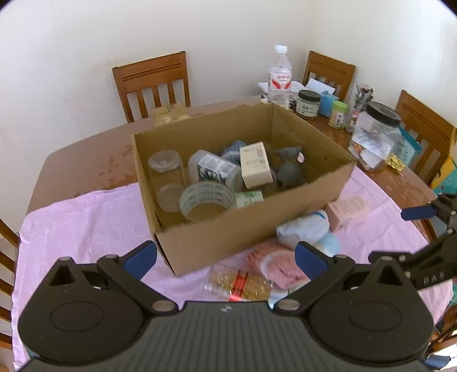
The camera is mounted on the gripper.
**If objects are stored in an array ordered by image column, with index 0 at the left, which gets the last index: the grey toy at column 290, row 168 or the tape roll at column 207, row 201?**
the grey toy

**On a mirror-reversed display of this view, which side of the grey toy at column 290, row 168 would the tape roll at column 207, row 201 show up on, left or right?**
right

